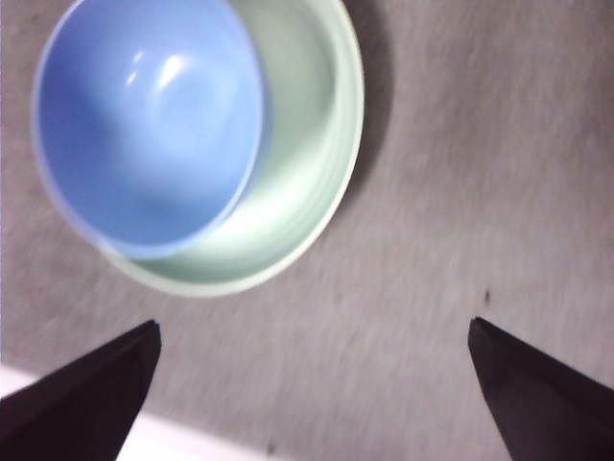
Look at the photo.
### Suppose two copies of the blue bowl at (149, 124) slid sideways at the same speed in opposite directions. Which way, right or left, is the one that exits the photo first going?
left

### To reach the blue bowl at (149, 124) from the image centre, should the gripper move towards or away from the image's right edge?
away from

